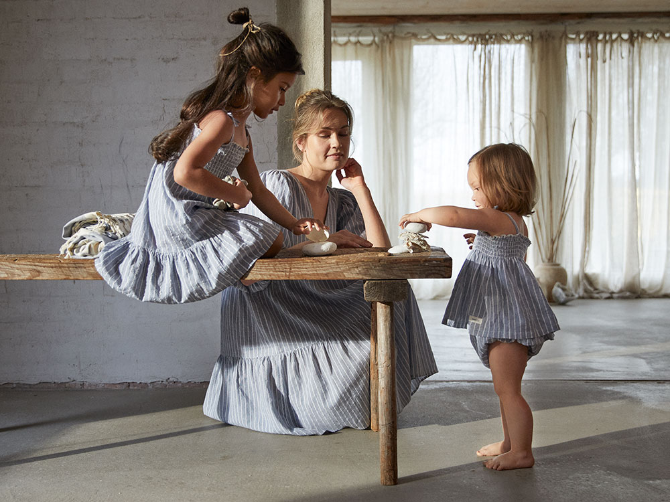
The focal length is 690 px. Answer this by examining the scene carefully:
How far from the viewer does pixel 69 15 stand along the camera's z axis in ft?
11.2

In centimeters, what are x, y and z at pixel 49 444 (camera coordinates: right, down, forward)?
(-108, 74, 261)

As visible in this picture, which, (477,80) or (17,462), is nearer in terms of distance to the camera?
(17,462)

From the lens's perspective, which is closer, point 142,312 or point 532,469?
point 532,469

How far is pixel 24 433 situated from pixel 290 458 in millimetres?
1137

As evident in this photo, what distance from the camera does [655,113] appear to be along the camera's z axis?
7492 millimetres

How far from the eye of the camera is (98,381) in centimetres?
350

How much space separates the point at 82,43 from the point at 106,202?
2.64 feet

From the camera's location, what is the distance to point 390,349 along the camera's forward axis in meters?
2.14

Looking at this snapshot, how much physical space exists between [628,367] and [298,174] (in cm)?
228

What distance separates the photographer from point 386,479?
2.16 metres

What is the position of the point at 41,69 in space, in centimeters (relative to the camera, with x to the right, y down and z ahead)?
(-147, -91, 344)

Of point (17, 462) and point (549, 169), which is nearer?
point (17, 462)

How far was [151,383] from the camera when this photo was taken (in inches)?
138

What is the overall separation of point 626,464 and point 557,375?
56.3 inches

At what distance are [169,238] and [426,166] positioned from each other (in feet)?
18.7

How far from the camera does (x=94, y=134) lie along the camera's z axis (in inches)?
136

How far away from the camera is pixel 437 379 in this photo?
3.65 meters

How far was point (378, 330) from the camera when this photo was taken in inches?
85.7

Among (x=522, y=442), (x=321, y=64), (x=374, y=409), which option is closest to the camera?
(x=522, y=442)

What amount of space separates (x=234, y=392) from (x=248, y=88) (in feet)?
4.12

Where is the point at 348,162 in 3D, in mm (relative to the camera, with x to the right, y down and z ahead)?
(58, -390, 3033)

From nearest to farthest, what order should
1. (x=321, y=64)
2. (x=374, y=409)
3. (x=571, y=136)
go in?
(x=374, y=409)
(x=321, y=64)
(x=571, y=136)
